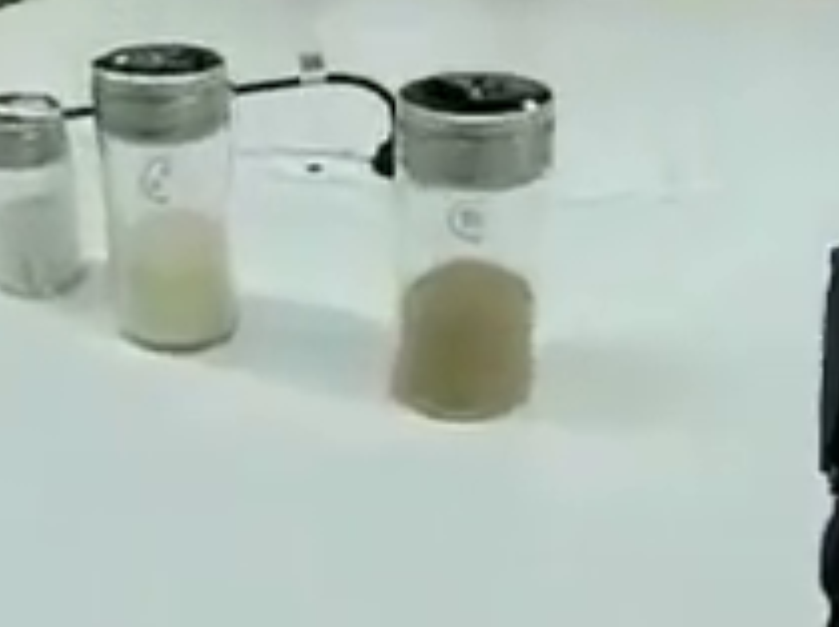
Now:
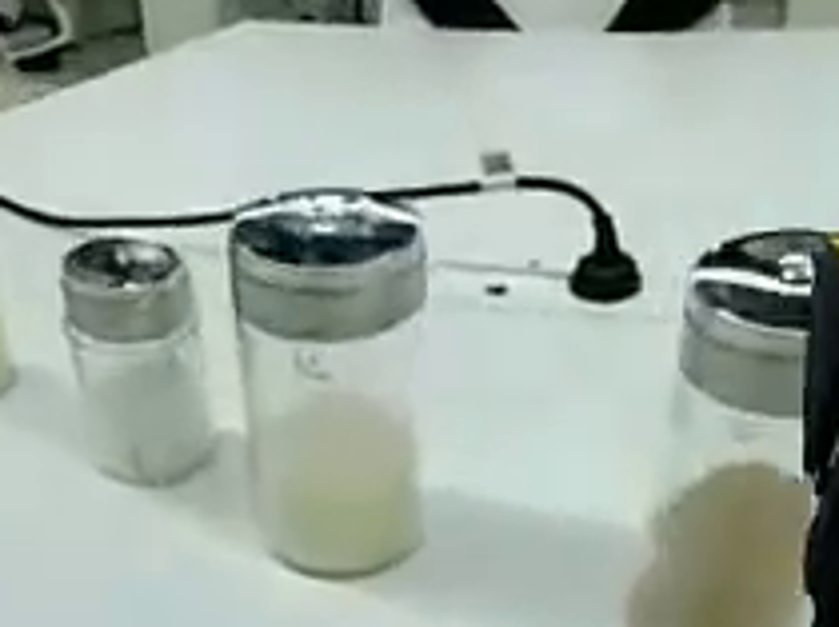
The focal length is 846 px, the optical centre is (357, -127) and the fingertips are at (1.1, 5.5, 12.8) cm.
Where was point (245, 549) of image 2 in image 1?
[103, 332]
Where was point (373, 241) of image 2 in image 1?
[193, 63]
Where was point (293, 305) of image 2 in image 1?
[132, 110]
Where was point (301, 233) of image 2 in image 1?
[142, 63]
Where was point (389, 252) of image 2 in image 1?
[205, 71]
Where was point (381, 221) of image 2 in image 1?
[201, 52]
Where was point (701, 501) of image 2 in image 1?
[436, 286]
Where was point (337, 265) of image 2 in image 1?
[165, 76]
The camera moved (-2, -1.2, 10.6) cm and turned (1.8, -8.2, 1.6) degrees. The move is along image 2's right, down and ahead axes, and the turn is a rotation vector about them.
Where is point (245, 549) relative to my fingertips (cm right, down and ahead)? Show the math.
Same point in image 1: (103, 332)
Lens distortion: too large to triangulate
Depth ≈ 20.5 cm
Right of the camera ≈ -3.6 cm
Down from the camera ≈ 21.7 cm
From the fingertips = (right, down, depth) - fingertips = (-3.6, 21.7, 20.5) - (1.1, 5.5, 12.8) = (-4.7, 16.2, 7.7) cm
Would the fingertips close on that exact spot? no
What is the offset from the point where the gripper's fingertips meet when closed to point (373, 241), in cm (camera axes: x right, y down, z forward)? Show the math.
Same point in image 1: (193, 63)
Lens distortion: too large to triangulate
Depth ≈ 20.3 cm
Right of the camera ≈ 0.4 cm
Down from the camera ≈ 9.5 cm
From the fingertips = (right, down, depth) - fingertips = (0.4, 9.5, 20.3) - (1.1, 5.5, 12.8) = (-0.7, 4.0, 7.5) cm
Would the fingertips close on that exact spot? no
